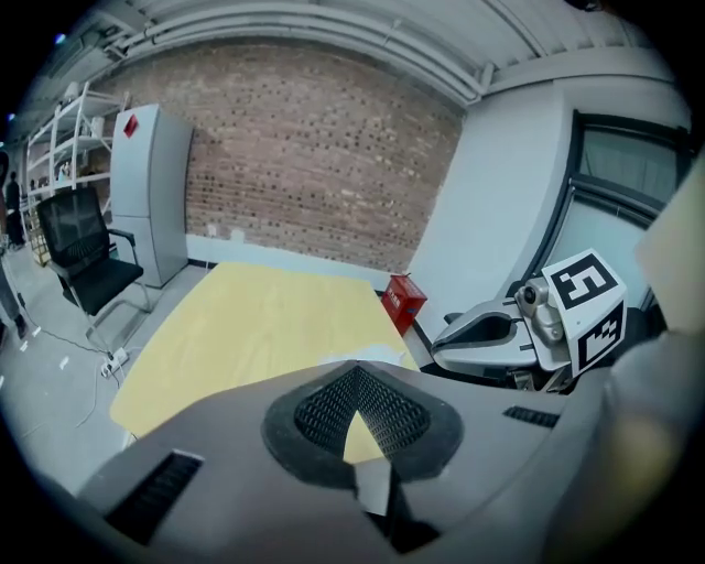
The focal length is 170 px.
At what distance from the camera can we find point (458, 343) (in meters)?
0.157

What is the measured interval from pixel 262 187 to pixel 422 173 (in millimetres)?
1568

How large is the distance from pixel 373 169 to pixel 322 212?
643mm

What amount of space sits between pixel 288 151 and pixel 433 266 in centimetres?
175.5

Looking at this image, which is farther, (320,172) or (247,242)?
(247,242)

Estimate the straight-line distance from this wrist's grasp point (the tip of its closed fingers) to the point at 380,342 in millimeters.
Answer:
318

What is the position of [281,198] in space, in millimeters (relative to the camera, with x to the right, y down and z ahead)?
(-673, -749, 1376)

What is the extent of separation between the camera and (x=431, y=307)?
1.552 metres

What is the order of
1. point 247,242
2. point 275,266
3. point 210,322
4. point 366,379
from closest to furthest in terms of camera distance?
point 366,379 < point 210,322 < point 247,242 < point 275,266

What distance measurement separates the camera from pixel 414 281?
186.5 cm

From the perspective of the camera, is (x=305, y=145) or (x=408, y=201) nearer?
(x=305, y=145)

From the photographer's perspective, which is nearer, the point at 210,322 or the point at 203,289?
the point at 210,322

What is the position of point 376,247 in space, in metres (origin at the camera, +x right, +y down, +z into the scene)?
(0.243, -0.362, 1.816)

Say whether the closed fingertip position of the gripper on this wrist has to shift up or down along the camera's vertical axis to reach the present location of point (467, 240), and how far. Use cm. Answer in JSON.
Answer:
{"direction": "up", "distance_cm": 38.9}

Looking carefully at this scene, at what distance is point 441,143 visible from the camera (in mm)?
1329

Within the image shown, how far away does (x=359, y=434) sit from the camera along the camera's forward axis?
0.662 ft

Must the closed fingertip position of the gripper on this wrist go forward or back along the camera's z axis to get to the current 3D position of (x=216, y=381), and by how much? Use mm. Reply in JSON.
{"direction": "forward", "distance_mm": 92}

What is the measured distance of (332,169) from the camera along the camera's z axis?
133.2 cm

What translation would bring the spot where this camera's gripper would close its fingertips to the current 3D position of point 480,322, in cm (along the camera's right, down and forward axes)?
(13.6, -0.5, 5.0)

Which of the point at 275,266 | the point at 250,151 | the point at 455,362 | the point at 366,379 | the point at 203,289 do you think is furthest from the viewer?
the point at 275,266

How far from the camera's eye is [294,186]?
1348 millimetres

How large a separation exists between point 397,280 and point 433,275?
476 mm

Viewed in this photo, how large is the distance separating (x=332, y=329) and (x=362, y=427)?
8.92 inches

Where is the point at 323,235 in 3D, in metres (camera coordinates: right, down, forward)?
(-0.313, -0.452, 1.633)

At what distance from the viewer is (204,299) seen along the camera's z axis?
0.341 meters

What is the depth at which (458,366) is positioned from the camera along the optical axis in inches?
5.43

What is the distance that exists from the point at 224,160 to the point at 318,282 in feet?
5.177
